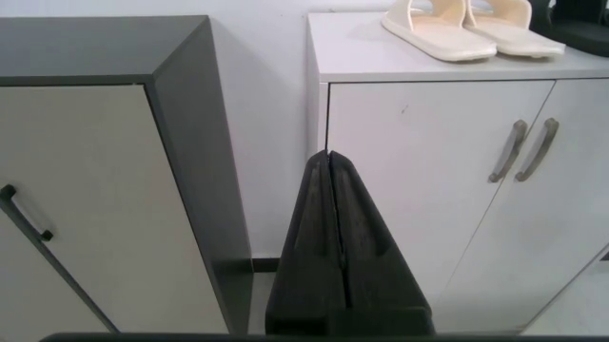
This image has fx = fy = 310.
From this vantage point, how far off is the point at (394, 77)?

12.5 in.

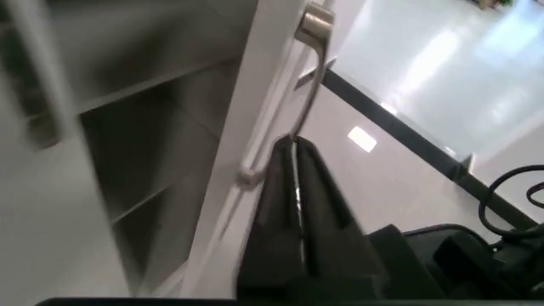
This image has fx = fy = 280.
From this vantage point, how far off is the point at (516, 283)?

8.0 in.

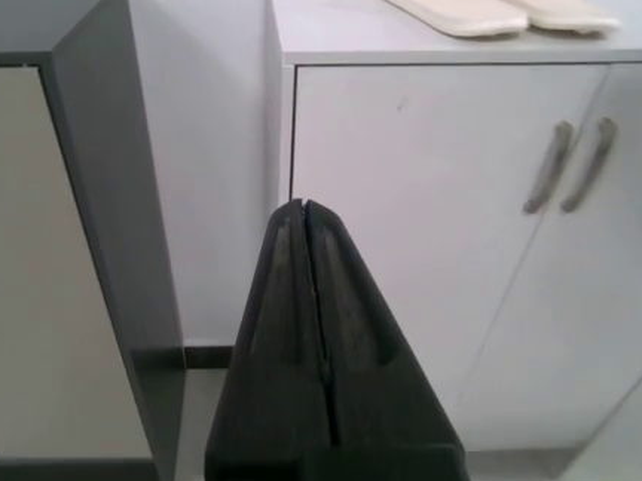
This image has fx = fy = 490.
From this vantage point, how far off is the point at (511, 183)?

18.1 in.

